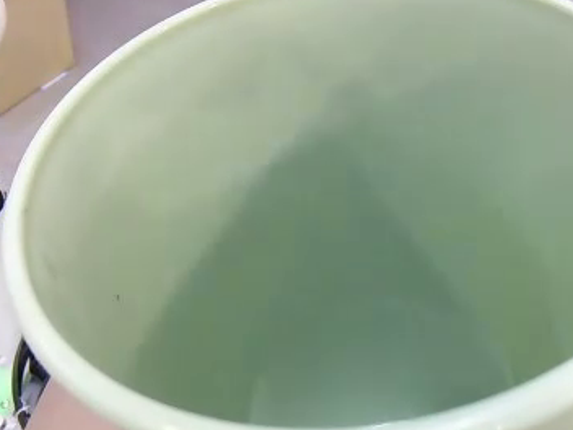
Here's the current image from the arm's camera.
When the surface at (516, 75) and the surface at (243, 333) are compared by distance to the camera, the closer is the surface at (516, 75).
A straight line from the surface at (12, 59) to the surface at (274, 250) would be 262.1 cm long.
The camera is separated from the surface at (274, 250) by 13.0 cm.
